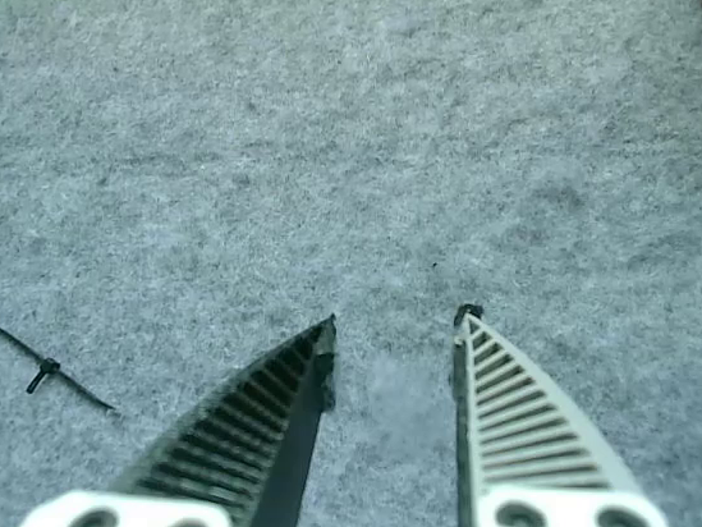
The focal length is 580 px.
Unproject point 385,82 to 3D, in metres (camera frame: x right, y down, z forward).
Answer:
(0.013, -0.070, 0.223)

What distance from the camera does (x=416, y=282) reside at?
0.642ft

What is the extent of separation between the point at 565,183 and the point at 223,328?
5.08 inches

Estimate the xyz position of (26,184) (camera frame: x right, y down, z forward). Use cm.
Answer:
(-13.8, -3.3, 24.5)

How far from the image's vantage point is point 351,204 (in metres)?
0.210

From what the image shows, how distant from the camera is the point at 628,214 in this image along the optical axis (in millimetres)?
188

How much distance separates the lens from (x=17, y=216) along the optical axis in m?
0.241

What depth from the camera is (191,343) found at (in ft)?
0.678

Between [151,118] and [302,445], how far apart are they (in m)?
0.177

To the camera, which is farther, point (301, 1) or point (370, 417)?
point (301, 1)

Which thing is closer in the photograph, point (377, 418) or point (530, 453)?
point (530, 453)

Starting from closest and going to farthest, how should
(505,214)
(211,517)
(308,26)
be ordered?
(211,517), (505,214), (308,26)

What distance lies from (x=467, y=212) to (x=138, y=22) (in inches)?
6.93

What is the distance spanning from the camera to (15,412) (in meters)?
0.213

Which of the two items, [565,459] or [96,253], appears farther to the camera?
[96,253]

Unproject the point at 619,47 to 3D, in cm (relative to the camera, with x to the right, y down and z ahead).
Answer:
(9.7, -7.8, 20.7)

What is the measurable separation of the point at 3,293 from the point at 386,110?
168mm

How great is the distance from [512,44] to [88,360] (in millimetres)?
196

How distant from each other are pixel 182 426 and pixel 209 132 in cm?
16.1

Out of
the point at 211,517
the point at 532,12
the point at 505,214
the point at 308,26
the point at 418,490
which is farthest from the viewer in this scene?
the point at 308,26

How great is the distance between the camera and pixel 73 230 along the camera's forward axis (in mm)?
233

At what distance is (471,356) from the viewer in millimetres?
120

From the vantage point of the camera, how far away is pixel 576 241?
0.189m
